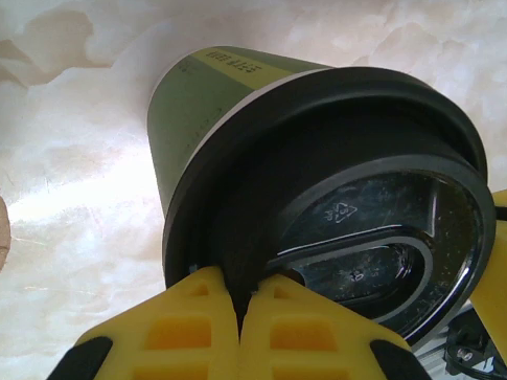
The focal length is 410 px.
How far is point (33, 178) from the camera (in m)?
0.182
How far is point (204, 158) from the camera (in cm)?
8.6
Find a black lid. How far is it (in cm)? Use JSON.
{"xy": [345, 179], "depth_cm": 7.5}
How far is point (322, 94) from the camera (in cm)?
8.2
